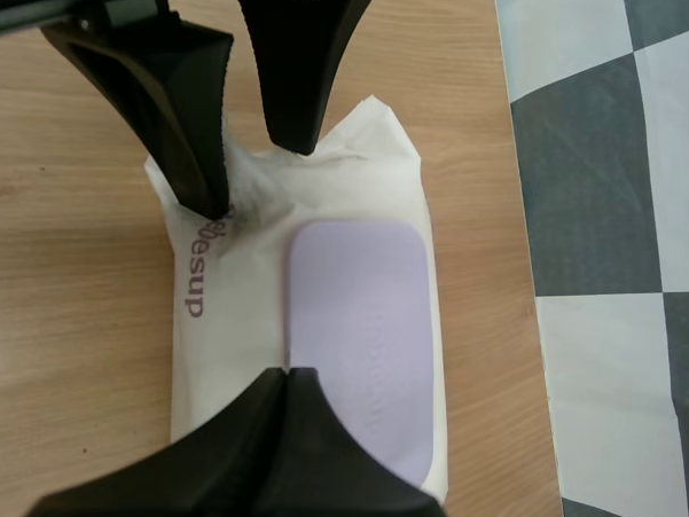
How far apart, point to point, are point (597, 312) and point (621, 203) (millimeters)? Tell me briefly.
The real-world distance between point (597, 312) and point (621, 203) is approximately 76 mm.
What's the distance to point (159, 103) from the camera position (millimeters)? Tell me briefly.
Along the camera's viewing axis, point (159, 103) is 121 mm out.
Point (488, 369) from point (159, 103), distance (millimeters)? Tell me briefly.
The distance separating point (488, 369) and point (159, 103) is roughly 272 mm.
Let me know the depth of point (488, 369). Use millimeters. Tell me briefly.
In this image, the depth of point (488, 369) is roughly 311 mm.
